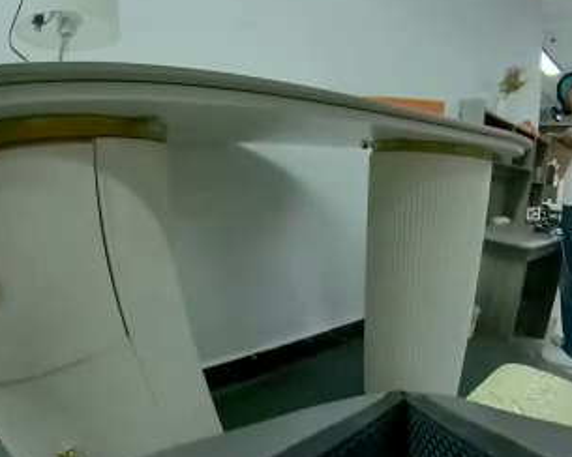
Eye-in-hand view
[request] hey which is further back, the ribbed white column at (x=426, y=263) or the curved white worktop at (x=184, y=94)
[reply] the ribbed white column
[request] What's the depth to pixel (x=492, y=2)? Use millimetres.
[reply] 1022 millimetres
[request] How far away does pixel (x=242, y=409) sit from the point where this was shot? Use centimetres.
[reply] 78.9 centimetres
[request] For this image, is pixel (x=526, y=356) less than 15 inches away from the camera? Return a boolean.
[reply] false
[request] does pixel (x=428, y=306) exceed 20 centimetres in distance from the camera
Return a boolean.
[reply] true
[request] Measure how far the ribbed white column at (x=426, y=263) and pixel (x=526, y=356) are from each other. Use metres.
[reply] 0.786 metres
